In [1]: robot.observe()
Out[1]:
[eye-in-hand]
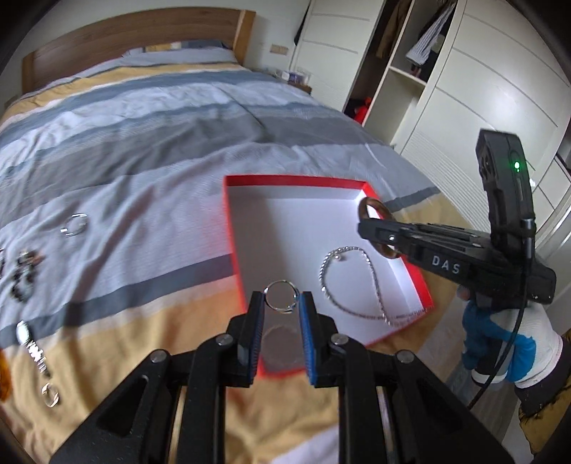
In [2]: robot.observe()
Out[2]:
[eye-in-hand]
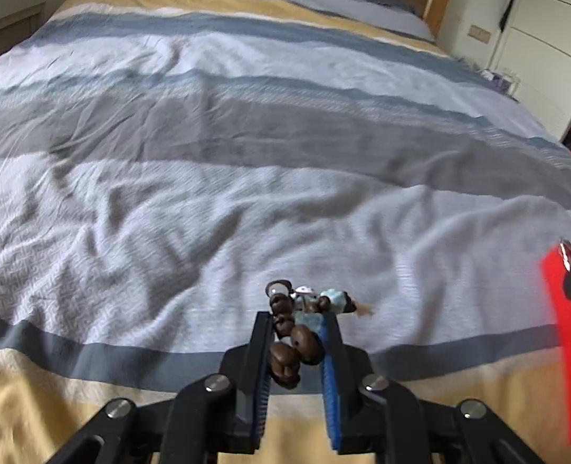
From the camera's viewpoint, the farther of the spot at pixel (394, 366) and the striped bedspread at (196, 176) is the striped bedspread at (196, 176).
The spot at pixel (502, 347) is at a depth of 0.198 m.
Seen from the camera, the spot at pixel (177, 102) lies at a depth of 0.371 m.
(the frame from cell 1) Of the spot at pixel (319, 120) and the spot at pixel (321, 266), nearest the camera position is the spot at pixel (321, 266).
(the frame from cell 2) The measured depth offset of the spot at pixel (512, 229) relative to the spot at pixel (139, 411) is 0.236 m.
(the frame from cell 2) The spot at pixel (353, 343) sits 0.189 m from the camera.
